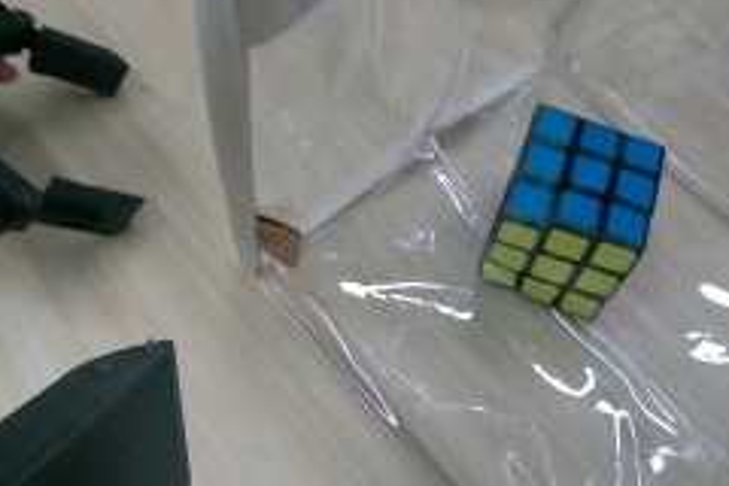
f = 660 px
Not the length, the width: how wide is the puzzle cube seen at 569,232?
Around 5.4cm, I'd say.
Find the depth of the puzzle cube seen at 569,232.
Maybe 24.8cm.
